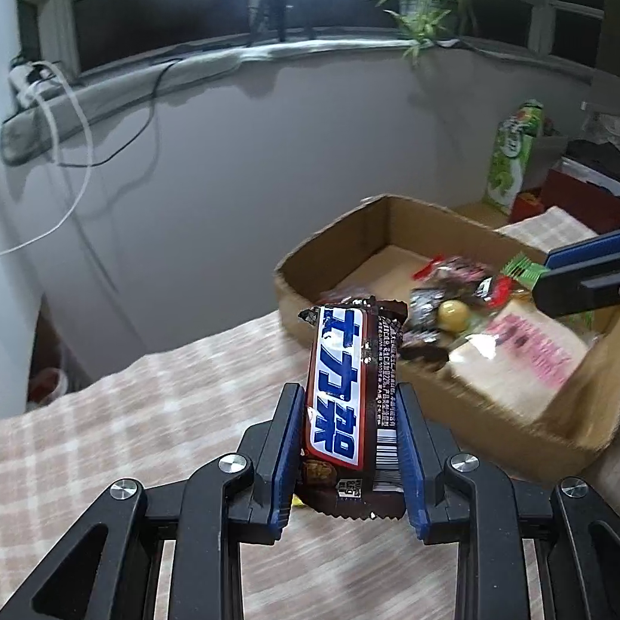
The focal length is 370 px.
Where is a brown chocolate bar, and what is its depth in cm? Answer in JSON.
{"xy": [350, 459], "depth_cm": 10.1}
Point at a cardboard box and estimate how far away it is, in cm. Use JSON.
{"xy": [373, 248], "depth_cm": 37.5}
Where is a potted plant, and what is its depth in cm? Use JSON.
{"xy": [436, 11], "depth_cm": 50.3}
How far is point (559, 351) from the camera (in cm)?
23.1
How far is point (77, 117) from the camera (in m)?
0.394
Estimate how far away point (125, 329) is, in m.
0.671
